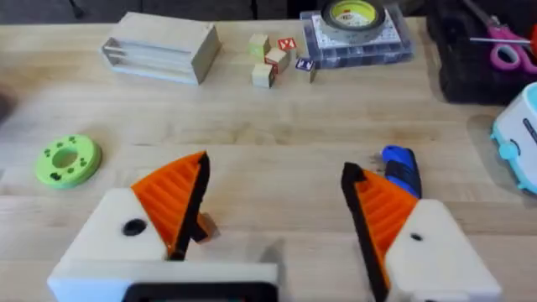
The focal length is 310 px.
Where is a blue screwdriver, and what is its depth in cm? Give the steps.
Location: (401, 168)
Endpoints: (384, 174), (418, 169)
Size in pixels = sqrt((418 - 384)**2 + (174 - 169)**2) = 34 px
Physical size ~ 4.5 cm
Depth = focal length * physical size / size in pixels = 310 * 4.5 / 34 = 41.0 cm
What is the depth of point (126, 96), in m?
0.55
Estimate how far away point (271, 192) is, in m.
0.44
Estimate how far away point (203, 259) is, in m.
0.40
